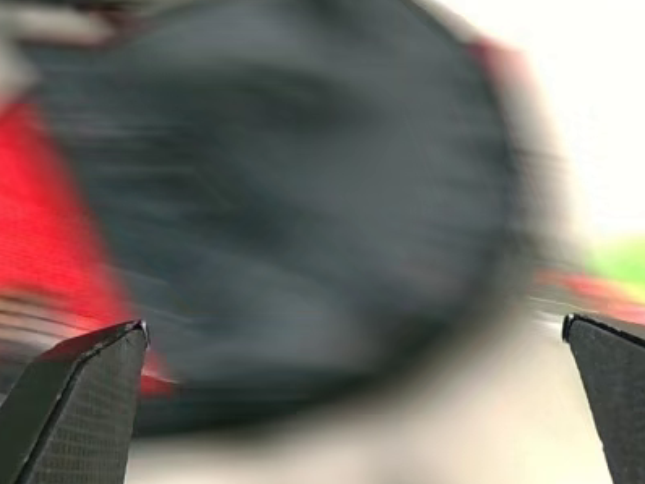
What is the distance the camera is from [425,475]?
166 millimetres

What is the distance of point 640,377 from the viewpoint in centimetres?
8.4

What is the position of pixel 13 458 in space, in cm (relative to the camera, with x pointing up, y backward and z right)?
(-2.2, -6.0, -3.1)

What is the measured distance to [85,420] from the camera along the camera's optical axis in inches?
2.90

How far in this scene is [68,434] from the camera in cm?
6.8

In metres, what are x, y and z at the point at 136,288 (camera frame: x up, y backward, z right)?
(-0.014, -0.181, -0.053)

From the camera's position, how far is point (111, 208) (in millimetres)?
196

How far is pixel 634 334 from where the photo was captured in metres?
0.086

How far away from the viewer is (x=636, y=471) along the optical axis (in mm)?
84

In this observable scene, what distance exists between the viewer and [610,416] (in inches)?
3.61

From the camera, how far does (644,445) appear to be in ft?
0.270
